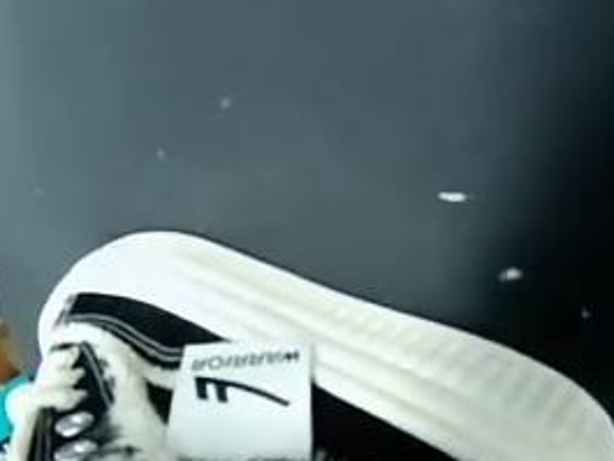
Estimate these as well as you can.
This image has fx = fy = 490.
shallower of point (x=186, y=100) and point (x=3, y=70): point (x=186, y=100)
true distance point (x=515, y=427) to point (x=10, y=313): 0.55 meters
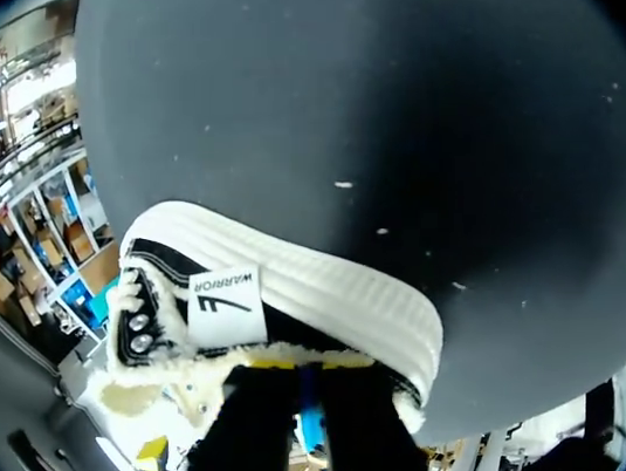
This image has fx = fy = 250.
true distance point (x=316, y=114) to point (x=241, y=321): 0.09 meters
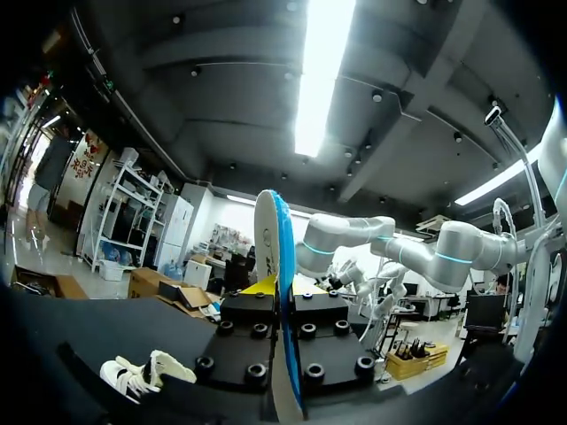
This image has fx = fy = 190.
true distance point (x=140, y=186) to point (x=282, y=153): 3.04 meters
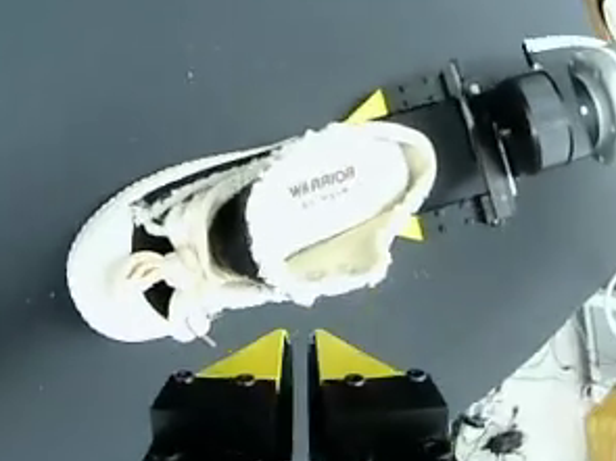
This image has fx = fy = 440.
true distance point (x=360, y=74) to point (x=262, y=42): 0.09 meters
